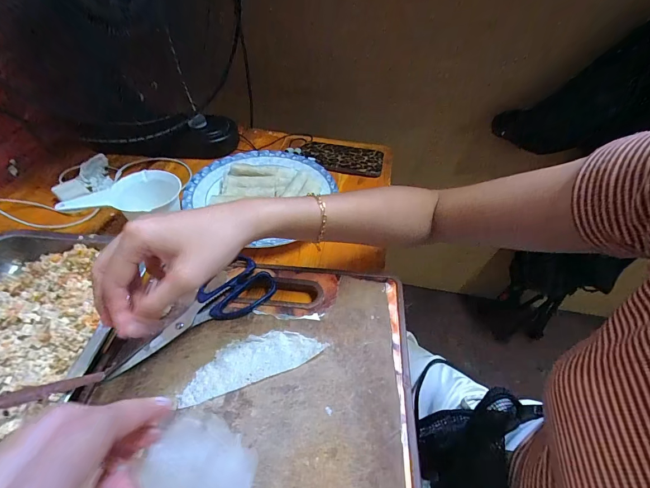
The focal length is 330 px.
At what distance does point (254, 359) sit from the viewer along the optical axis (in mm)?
322

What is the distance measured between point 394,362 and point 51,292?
0.374 m

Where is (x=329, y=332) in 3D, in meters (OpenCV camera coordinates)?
(0.005, 0.094, 0.345)

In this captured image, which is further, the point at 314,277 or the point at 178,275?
the point at 314,277

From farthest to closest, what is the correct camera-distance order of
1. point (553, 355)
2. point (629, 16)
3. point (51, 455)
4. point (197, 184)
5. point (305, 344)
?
point (553, 355), point (629, 16), point (197, 184), point (305, 344), point (51, 455)

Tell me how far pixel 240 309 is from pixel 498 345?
1.109m

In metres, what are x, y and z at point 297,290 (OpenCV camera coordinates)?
(-0.034, 0.057, 0.398)

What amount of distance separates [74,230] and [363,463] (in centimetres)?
47.5

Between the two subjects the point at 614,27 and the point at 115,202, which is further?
the point at 614,27

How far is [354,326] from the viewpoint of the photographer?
13.77 inches

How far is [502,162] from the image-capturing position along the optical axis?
38.00 inches

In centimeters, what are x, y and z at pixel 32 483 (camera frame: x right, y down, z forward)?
(-8.8, 7.2, 9.9)

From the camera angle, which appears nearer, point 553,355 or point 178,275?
point 178,275

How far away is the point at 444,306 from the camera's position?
1.265 meters

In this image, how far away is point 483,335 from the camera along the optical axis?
1.188 m

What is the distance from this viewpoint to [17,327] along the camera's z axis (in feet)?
1.094

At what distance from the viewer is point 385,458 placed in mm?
266

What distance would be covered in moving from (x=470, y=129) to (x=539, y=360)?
2.659ft

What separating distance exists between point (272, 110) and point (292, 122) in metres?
0.062

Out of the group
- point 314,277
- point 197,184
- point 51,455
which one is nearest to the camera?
point 51,455

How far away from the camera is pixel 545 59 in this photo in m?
0.693

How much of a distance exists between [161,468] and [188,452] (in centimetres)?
1.4

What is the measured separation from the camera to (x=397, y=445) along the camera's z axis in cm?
27.2
